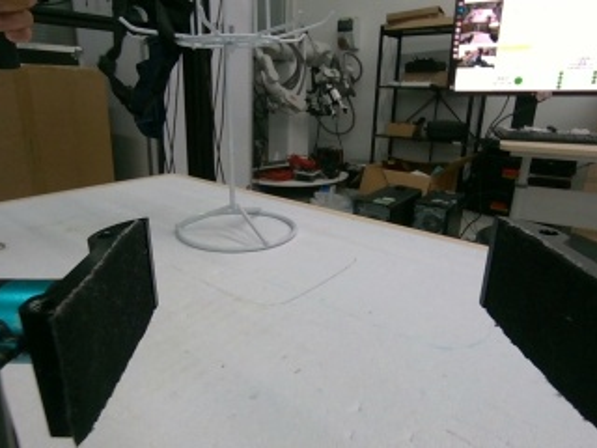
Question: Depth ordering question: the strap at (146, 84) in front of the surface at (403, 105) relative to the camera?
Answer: yes

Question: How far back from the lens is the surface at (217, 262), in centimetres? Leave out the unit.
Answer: 38.3

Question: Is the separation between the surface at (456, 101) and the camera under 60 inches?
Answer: no

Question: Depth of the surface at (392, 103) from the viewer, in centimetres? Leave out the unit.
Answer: 327.1

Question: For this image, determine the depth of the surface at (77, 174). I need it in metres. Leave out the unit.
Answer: 1.824

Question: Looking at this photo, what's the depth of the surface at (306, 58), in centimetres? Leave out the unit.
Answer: 302.0

